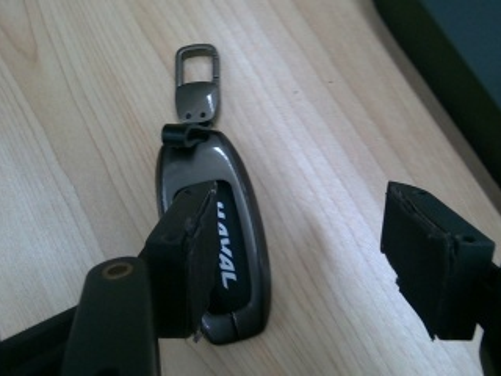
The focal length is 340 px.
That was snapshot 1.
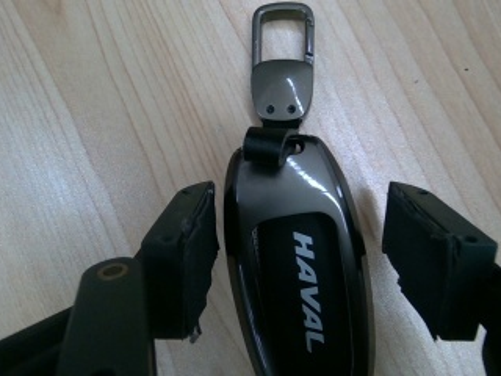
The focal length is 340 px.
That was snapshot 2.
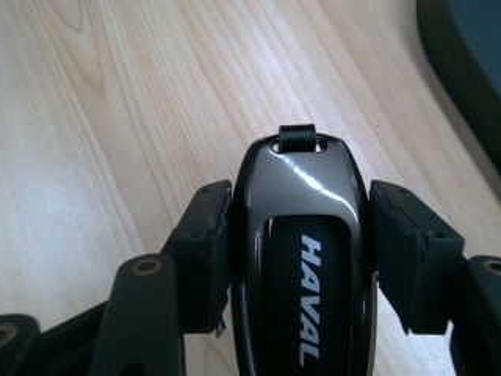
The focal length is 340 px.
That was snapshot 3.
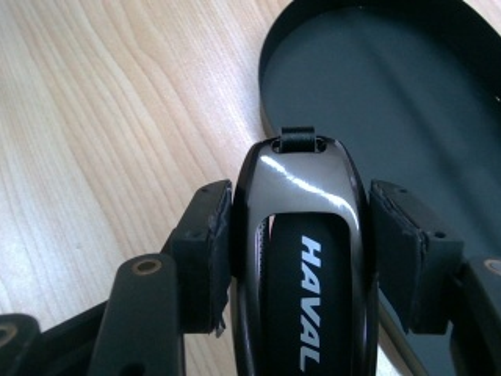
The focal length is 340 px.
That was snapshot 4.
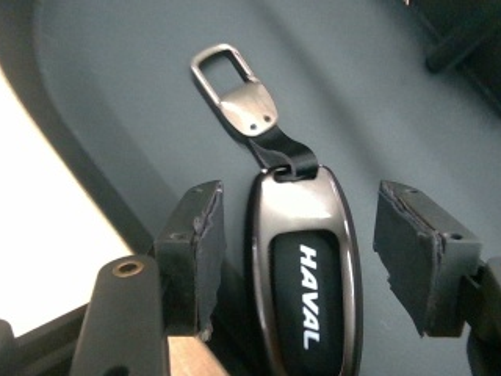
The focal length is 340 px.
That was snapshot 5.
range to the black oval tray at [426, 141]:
14.3 cm
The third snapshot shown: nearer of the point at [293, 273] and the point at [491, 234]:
the point at [293, 273]
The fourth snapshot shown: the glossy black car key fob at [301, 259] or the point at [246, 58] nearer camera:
the glossy black car key fob at [301, 259]
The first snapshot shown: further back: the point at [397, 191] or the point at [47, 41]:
the point at [47, 41]
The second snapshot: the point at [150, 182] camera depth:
12.1 cm
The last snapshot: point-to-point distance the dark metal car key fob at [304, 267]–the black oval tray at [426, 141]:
8.7 cm
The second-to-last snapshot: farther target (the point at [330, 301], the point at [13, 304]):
the point at [13, 304]
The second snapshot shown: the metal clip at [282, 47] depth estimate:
12.0 cm
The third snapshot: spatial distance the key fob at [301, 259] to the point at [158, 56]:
15.0 cm
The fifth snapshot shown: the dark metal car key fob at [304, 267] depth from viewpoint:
9.8 cm
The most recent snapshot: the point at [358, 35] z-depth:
14.9 cm
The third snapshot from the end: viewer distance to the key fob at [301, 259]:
8.6 cm
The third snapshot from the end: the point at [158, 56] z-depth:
18.9 cm
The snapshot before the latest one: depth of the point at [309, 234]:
8.5 cm
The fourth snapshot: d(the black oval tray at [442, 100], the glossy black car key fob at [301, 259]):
19.6 cm
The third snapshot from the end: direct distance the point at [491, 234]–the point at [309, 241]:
12.7 cm
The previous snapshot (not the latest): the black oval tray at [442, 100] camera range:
22.1 cm
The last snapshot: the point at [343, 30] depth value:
15.0 cm
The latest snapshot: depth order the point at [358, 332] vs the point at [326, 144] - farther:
the point at [326, 144]
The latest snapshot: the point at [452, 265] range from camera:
6.6 cm
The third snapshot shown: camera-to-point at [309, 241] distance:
8.6 cm
